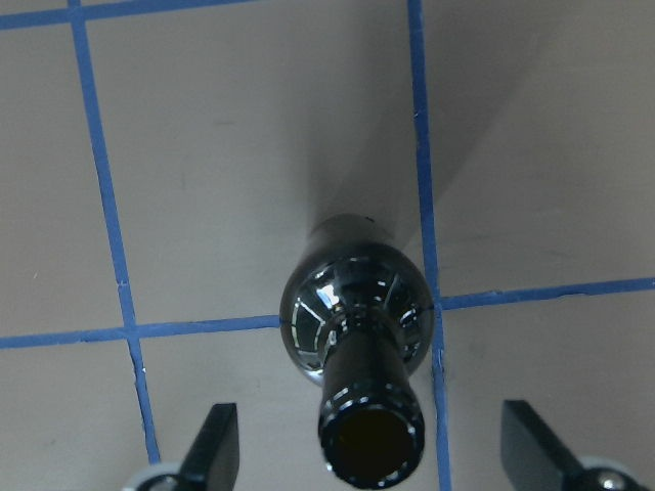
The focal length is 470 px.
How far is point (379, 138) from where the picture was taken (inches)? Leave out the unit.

13.9

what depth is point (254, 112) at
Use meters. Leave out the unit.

0.351

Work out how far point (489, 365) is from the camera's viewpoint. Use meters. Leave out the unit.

0.385

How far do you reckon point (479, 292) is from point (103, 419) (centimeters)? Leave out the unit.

32.8

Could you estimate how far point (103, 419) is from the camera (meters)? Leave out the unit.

0.398

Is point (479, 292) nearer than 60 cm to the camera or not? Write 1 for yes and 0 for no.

1

